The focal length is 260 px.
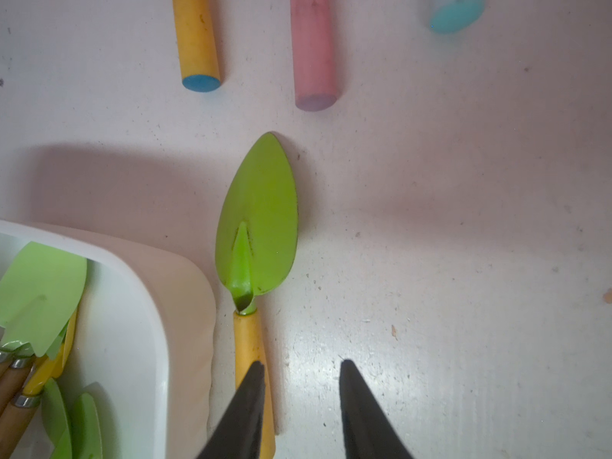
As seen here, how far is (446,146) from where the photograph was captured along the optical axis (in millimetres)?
153

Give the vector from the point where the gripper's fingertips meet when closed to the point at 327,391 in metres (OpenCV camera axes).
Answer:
(0.017, 0.055, 0.084)

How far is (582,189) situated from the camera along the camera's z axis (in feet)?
0.455

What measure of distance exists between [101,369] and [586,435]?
13.85 inches

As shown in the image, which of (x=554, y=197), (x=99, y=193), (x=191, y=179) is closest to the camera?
(x=554, y=197)

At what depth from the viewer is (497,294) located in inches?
5.94

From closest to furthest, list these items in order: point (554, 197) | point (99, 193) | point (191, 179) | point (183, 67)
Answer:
1. point (554, 197)
2. point (183, 67)
3. point (191, 179)
4. point (99, 193)

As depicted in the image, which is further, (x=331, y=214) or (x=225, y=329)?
(x=225, y=329)

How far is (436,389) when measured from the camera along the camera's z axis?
0.531ft

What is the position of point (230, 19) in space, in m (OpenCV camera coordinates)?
(-0.054, -0.141, 0.183)

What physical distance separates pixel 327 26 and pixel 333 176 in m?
0.079

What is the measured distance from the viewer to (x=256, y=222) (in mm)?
160

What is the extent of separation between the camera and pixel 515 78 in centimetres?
14.3

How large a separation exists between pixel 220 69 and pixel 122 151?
0.350 feet

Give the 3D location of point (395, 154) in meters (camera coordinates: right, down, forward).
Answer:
(0.055, -0.043, 0.160)

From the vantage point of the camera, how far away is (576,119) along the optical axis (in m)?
0.138

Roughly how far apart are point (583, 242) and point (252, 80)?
0.217m

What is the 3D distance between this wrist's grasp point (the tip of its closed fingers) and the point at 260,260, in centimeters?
7.4

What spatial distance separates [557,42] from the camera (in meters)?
0.138

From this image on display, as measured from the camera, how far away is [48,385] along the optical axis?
0.746 feet

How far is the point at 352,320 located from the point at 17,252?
30.2 centimetres

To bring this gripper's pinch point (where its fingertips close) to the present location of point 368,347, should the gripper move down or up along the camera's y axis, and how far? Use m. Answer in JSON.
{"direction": "down", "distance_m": 0.022}

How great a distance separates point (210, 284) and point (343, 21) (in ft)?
0.634

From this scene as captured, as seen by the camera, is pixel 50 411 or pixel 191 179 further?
pixel 50 411

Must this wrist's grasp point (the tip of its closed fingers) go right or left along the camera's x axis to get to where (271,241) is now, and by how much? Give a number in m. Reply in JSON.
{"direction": "left", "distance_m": 0.020}

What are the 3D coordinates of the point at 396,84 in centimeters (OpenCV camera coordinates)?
(5.5, -8.3, 15.8)
